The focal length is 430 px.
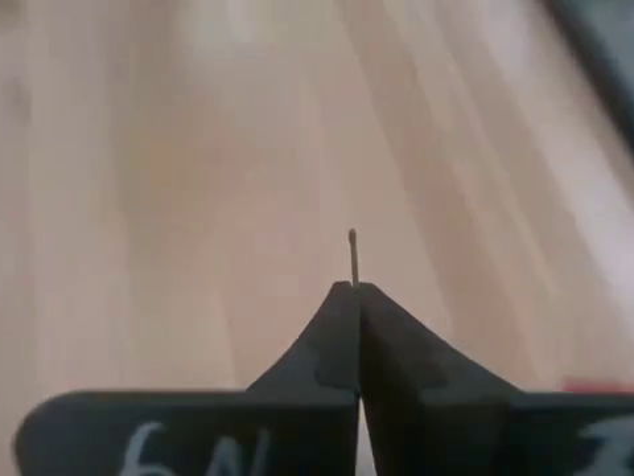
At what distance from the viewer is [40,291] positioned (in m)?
0.230

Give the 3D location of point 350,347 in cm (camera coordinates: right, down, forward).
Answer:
(0.6, 1.8, 7.2)

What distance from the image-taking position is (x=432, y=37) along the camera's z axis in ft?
1.309

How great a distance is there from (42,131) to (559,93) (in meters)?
0.440

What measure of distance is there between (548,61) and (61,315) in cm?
47.5

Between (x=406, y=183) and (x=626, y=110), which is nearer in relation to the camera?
(x=406, y=183)

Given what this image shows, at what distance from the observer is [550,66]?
42.4cm

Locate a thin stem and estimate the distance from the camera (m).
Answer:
[353,251], 0.287 m

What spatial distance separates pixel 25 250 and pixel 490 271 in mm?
297

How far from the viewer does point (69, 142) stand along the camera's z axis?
0.271m

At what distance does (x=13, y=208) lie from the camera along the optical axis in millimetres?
245

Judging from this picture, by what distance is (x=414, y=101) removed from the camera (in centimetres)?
35.9

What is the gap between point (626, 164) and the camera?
39.1 cm

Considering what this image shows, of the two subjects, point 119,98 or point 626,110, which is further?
point 626,110

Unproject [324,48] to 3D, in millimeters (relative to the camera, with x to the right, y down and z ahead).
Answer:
(6, -161, 360)

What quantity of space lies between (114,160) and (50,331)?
0.110m

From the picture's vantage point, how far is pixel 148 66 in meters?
0.310

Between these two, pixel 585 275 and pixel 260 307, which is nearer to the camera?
pixel 260 307
